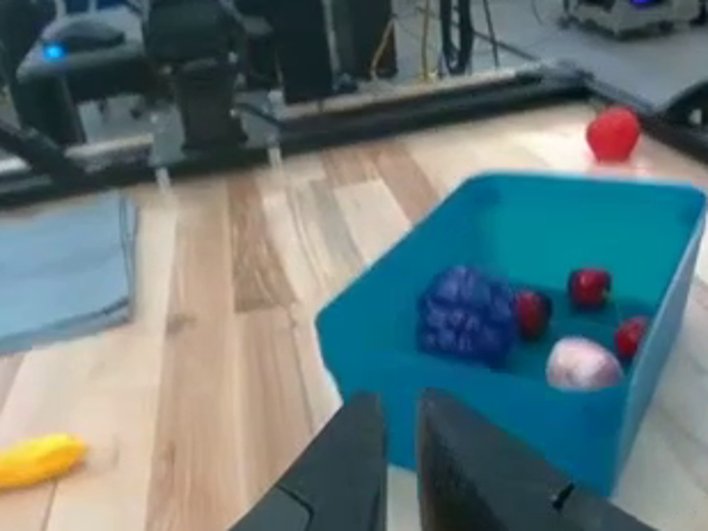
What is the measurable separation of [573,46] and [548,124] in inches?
158.64

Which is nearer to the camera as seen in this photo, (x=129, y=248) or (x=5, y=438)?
(x=5, y=438)

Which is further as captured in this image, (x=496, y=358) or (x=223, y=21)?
(x=223, y=21)

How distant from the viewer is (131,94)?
40.72 inches

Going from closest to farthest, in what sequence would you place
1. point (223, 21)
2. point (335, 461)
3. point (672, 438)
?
point (335, 461) < point (672, 438) < point (223, 21)

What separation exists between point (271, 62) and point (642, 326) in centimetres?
82.1

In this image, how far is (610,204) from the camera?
401 mm

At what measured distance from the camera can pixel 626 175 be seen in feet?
1.879

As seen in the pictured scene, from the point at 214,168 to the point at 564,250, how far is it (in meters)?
0.382

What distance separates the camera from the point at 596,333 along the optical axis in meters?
0.388

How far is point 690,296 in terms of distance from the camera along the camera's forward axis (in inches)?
16.24

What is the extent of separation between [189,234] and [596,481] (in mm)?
387

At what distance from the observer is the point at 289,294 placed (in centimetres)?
47.2

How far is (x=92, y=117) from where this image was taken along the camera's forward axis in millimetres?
1041

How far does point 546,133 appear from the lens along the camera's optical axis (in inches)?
26.91

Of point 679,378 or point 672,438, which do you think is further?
point 679,378

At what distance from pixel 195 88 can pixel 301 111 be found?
13.7 cm

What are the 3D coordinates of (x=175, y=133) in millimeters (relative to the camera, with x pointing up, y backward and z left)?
(131, -739, 179)

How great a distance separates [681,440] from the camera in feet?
1.029

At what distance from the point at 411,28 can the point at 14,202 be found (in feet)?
9.534

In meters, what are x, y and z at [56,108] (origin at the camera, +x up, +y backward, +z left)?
(0.219, -1.029, 0.418)

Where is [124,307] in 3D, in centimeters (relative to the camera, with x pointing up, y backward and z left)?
(-2.8, -47.5, 14.9)

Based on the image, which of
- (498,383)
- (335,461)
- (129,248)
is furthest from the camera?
(129,248)
